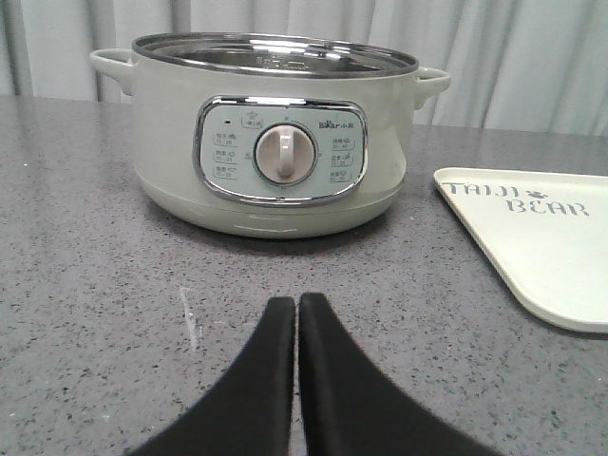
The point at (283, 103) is 11.8 cm above the counter.
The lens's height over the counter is 18.6 cm.
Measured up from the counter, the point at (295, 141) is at 9.5 cm.
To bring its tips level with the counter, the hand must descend 10.8 cm.
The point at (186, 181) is 5.4 cm above the counter.
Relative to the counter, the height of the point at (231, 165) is 7.5 cm.
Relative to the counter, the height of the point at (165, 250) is 0.0 cm.
